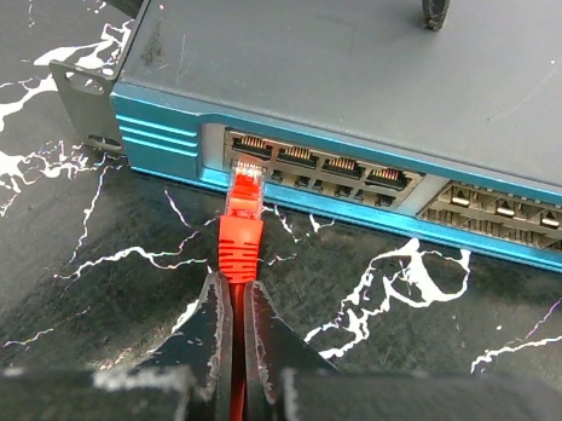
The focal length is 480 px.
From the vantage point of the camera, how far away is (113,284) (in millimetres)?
148

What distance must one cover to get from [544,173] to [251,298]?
0.286ft

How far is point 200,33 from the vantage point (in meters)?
0.139

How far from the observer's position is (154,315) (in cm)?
14.6

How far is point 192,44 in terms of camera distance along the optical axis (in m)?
0.136

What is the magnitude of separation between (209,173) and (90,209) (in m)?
0.043

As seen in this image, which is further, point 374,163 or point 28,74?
point 28,74

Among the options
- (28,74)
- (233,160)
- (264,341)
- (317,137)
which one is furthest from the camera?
(28,74)

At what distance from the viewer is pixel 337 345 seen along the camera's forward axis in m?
0.150

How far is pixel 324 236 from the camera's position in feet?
0.540

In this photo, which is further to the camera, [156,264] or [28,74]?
[28,74]

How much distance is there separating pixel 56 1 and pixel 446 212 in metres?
0.174

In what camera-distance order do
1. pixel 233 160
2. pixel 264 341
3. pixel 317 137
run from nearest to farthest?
pixel 264 341 → pixel 317 137 → pixel 233 160

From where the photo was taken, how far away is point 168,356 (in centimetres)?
8.4

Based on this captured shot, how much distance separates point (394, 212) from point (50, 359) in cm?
12.0

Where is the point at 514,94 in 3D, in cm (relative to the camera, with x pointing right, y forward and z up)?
(6.9, 14.6, 3.4)

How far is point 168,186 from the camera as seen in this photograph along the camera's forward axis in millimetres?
164

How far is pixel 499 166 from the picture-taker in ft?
0.439

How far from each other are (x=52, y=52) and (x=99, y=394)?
18.3 centimetres

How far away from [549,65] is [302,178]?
8.3 centimetres

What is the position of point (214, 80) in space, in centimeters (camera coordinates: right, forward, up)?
(-1.9, 13.2, 3.6)

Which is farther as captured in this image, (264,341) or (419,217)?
(419,217)

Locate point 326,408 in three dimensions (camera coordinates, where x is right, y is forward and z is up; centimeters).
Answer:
(0.4, 4.2, -1.8)
